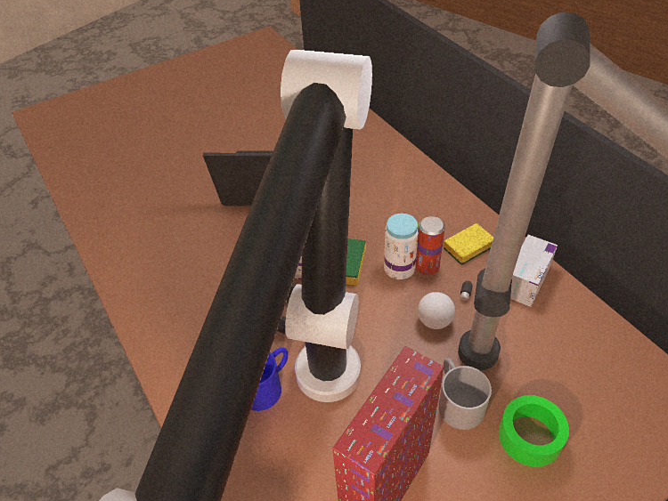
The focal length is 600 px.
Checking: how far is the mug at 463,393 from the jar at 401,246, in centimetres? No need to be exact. 31 centimeters.
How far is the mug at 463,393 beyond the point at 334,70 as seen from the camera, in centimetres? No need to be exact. 34 centimeters.
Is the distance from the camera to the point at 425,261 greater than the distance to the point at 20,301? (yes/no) No.
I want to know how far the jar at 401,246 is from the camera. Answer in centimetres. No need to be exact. 121 centimeters.
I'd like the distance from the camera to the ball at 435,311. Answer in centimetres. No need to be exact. 115 centimeters.
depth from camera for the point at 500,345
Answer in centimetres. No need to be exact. 113 centimeters.
